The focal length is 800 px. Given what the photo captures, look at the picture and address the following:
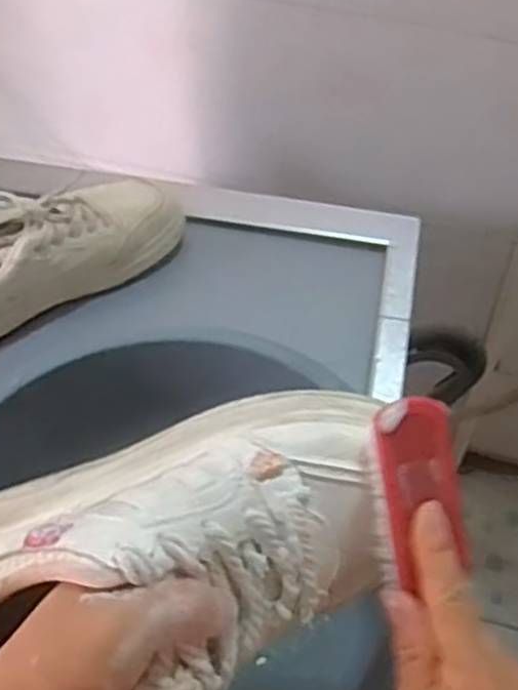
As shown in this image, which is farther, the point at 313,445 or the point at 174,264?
the point at 174,264

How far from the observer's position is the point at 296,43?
3.359 feet

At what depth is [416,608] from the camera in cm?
34.2

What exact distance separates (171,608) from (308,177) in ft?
3.000

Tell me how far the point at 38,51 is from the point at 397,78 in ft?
1.567

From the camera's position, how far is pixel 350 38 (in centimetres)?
100.1

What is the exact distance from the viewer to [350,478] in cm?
37.6

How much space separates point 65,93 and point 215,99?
0.214 meters

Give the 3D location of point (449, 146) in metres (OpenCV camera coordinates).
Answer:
(0.252, -0.263, 1.036)

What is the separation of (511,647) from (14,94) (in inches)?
47.54

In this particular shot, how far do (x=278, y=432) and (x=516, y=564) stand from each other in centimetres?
129.5

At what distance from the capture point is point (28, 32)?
107.7cm

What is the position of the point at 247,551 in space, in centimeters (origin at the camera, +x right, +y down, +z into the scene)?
(-0.4, 9.0, 35.7)

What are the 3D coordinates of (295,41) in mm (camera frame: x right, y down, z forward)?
(48, -388, 1021)

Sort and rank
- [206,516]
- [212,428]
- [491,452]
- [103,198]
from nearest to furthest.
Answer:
[206,516]
[212,428]
[103,198]
[491,452]

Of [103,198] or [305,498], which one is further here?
[103,198]

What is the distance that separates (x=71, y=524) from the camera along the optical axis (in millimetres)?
356

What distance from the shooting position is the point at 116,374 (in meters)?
0.554

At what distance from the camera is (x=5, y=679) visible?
313mm

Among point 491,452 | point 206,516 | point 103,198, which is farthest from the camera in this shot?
point 491,452

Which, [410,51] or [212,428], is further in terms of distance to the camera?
[410,51]

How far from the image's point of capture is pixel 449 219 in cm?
109.4

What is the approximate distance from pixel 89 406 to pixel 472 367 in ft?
1.776
